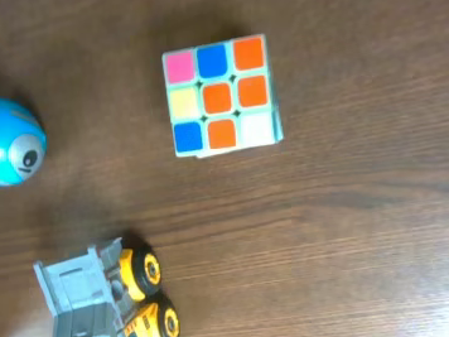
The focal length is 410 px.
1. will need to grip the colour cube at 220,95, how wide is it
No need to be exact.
6 centimeters
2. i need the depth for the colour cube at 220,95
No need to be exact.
22 centimeters
